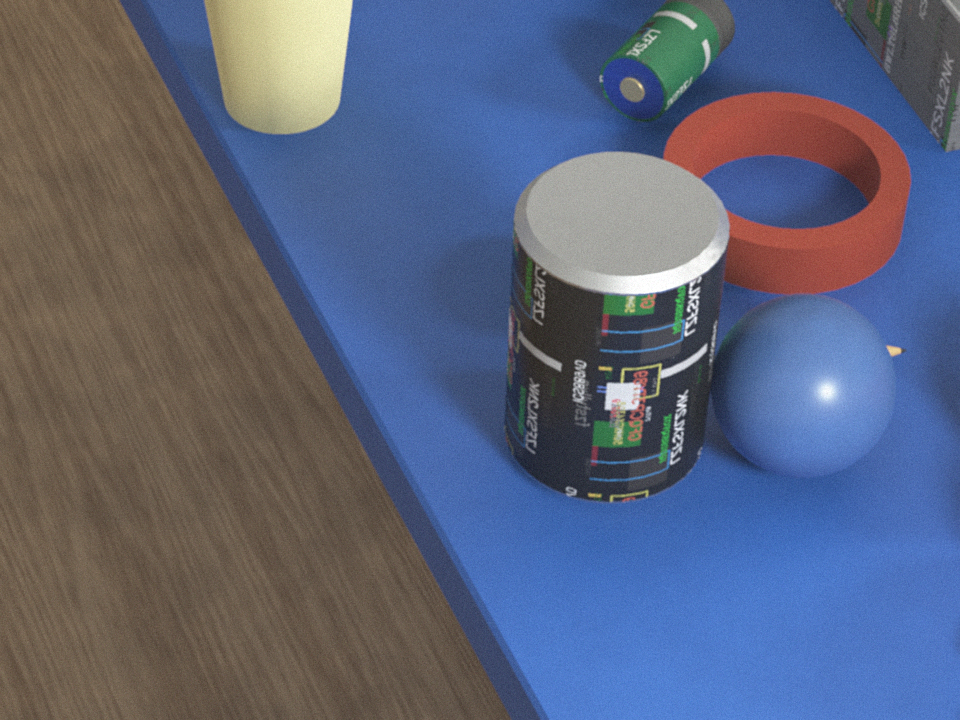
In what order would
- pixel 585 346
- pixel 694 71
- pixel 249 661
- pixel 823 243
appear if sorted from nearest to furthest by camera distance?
pixel 585 346 → pixel 823 243 → pixel 694 71 → pixel 249 661

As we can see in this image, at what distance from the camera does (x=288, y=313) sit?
1.981 m

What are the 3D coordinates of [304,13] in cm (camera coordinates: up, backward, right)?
(14.0, -101.4, -7.1)

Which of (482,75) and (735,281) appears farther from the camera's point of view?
(482,75)

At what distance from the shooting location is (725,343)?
0.905 metres

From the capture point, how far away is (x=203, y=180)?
2097 mm

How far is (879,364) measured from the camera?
2.923ft

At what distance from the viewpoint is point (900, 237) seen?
1.021 m

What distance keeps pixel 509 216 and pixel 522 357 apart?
0.155 meters

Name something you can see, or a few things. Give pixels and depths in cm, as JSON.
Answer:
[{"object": "can", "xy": [613, 325], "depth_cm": 84.7}, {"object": "ball", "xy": [803, 385], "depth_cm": 87.9}]

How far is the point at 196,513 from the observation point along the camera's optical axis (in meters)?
1.823

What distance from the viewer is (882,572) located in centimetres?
89.2

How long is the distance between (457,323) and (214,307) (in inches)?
40.29

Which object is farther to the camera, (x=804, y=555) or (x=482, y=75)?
(x=482, y=75)

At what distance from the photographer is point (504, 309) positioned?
987 millimetres

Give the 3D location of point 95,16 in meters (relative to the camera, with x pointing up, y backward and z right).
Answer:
(0.308, -2.259, -0.345)

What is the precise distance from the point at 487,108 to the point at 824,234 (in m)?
0.171

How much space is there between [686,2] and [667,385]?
267 millimetres
